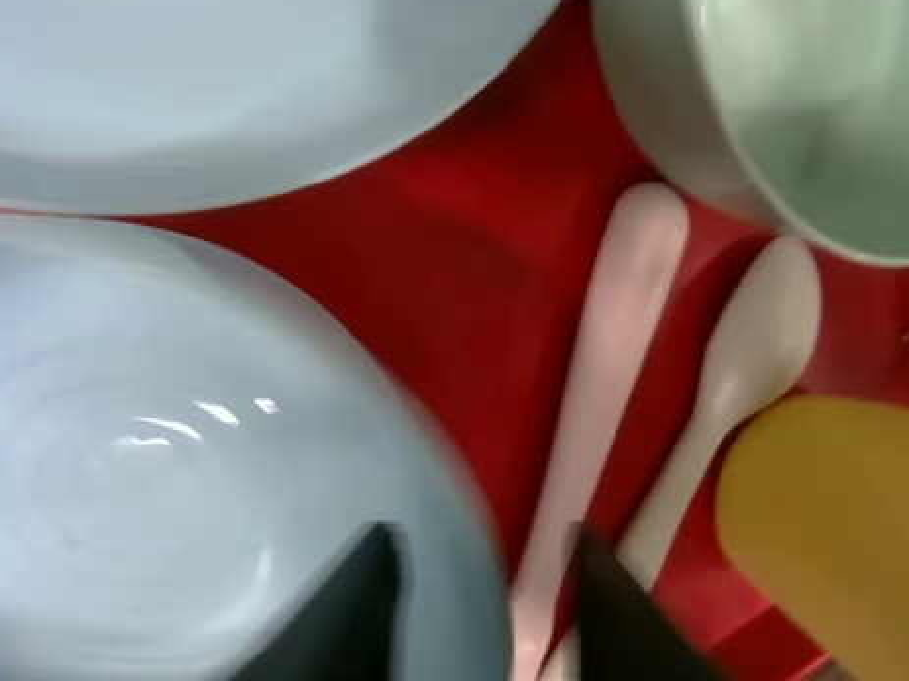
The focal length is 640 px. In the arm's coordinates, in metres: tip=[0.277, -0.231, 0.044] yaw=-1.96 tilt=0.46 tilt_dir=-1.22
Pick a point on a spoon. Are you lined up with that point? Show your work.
Spoon: at (646, 232)
Going straight down, the gripper lands at: (413, 460)
Offset right in the picture ≈ 0.061 m
Offset up in the picture ≈ 0.048 m
Picture right, in the arm's axes = (cos(yaw), sin(yaw)) = (cos(-1.96), sin(-1.96)) = (-0.379, -0.925)
Picture up, in the arm's axes = (-sin(yaw), cos(yaw)) = (0.925, -0.379)
Move = offset right · picture right + offset up · picture up = 0.061 · (-0.379, -0.925) + 0.048 · (0.925, -0.379) = (0.021, -0.075) m
New position = tip + move = (0.277, -0.231) + (0.021, -0.075) = (0.298, -0.306) m
Length of the move = √(0.021² + (-0.075)²) = 0.078 m
Lined up (within 0.02 m)? 0.078 ≥ 0.02, so no
